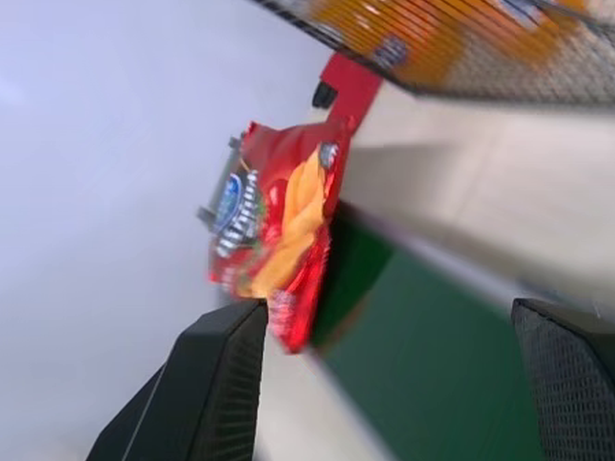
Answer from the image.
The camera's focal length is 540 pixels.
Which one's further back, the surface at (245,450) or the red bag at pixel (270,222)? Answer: The red bag at pixel (270,222)
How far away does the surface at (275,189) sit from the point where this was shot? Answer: 0.373 m
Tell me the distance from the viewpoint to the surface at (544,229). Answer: 0.282 m
